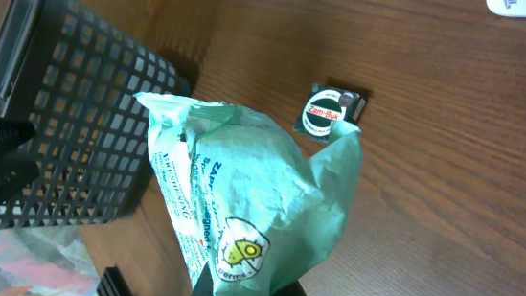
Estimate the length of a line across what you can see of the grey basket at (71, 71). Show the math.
Actual span ≈ 35.0 cm
Edges: (30, 225), (103, 20)
Apparent span = √((103 - 30)² + (225 - 20)²) = 218 px
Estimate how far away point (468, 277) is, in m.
0.261
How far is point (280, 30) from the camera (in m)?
0.471
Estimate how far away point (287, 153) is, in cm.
7.3
